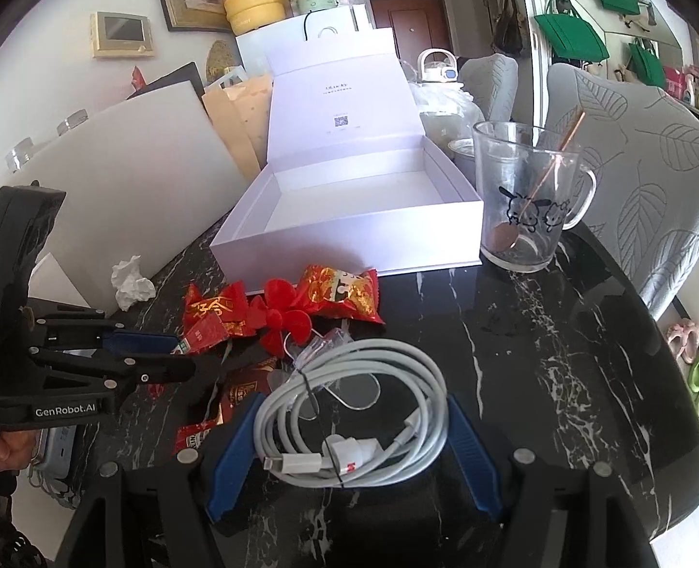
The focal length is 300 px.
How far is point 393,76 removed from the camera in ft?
1.31

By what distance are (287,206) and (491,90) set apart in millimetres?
550

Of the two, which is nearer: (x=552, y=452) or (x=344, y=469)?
(x=344, y=469)

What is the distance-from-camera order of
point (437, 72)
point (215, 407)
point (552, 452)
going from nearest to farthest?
point (552, 452)
point (215, 407)
point (437, 72)

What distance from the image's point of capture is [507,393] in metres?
0.15

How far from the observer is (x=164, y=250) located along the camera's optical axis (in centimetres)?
35.5

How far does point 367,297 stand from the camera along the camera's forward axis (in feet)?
0.67

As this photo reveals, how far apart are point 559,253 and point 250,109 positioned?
0.50 m

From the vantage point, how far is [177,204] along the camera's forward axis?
0.37 meters

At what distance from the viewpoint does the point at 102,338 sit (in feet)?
0.48

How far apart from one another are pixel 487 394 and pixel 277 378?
5.17 inches

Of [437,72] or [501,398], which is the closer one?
[501,398]

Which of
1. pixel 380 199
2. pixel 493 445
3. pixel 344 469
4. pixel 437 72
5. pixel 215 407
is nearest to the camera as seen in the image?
pixel 493 445

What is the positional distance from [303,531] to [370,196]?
0.35 meters

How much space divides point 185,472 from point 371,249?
0.20 metres

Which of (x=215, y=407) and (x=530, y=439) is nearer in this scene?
(x=530, y=439)

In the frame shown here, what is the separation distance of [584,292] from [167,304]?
0.41 meters

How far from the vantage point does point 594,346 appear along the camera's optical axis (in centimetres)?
15.5

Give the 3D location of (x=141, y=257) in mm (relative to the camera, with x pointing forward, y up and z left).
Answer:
(327, 43, 278)

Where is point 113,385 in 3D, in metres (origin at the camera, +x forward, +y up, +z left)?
(0.103, -0.044, 0.113)

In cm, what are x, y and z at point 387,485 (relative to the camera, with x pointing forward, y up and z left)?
(12.7, -10.3, -2.0)

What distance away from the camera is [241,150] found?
43.0 centimetres

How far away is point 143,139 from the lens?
1.006ft
